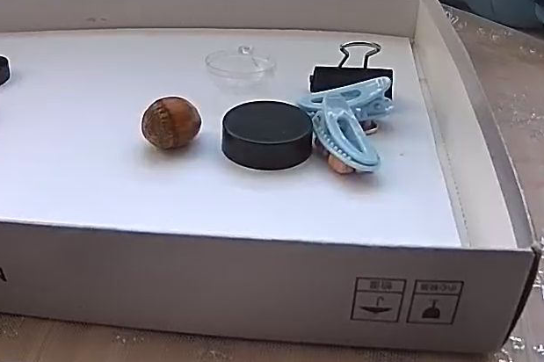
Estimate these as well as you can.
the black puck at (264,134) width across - 3.2cm
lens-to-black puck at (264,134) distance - 23.2cm
